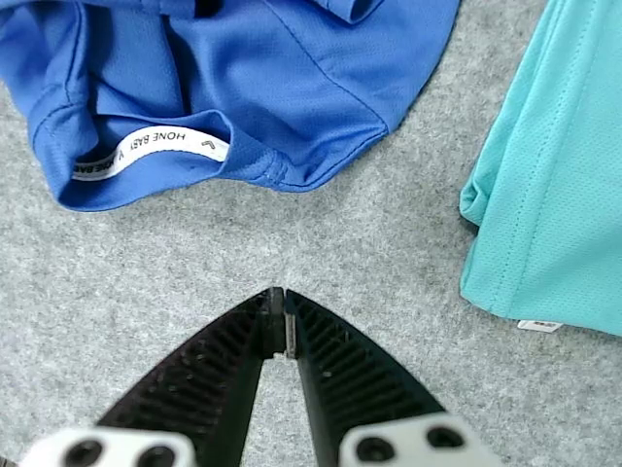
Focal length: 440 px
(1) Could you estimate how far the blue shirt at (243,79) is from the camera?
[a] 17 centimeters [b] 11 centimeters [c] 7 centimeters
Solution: [a]
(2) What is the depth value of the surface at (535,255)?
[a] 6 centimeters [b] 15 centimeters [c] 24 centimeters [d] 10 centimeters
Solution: [b]
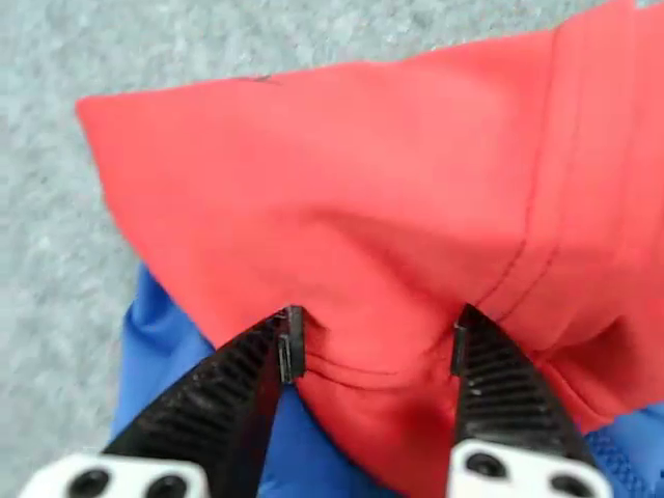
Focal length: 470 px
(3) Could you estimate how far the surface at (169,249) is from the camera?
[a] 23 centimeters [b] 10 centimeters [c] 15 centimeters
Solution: [c]
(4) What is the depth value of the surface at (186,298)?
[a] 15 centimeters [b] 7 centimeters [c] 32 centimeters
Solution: [a]
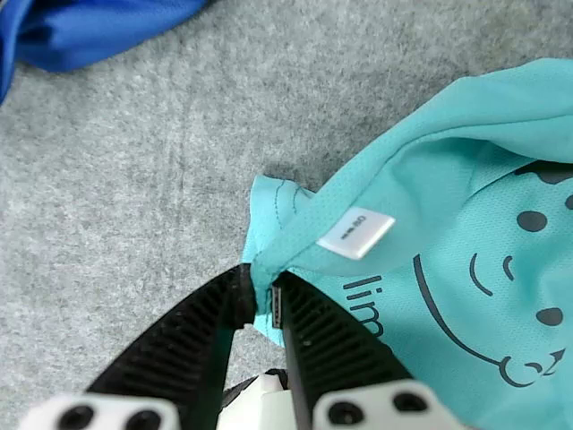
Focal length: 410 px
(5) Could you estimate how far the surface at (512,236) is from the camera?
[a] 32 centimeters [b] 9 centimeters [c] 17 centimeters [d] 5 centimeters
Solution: [c]
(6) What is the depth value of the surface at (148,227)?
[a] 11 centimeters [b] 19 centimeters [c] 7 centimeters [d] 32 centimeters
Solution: [b]
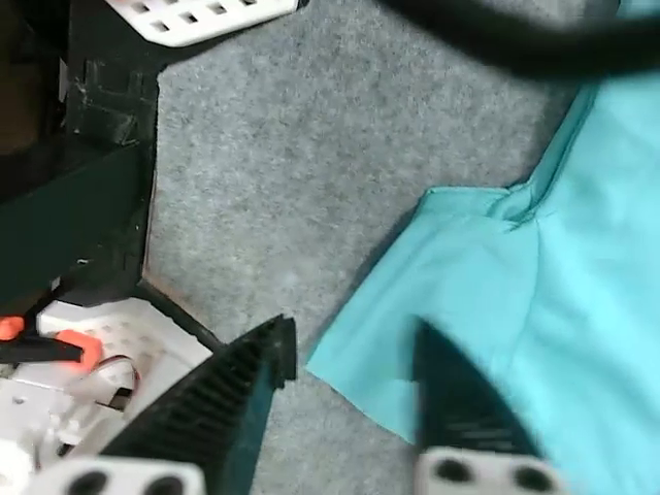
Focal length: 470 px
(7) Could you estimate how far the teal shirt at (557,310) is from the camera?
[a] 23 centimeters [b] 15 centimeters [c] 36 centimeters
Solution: [a]
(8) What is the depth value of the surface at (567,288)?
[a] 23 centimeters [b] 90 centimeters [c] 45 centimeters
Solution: [a]
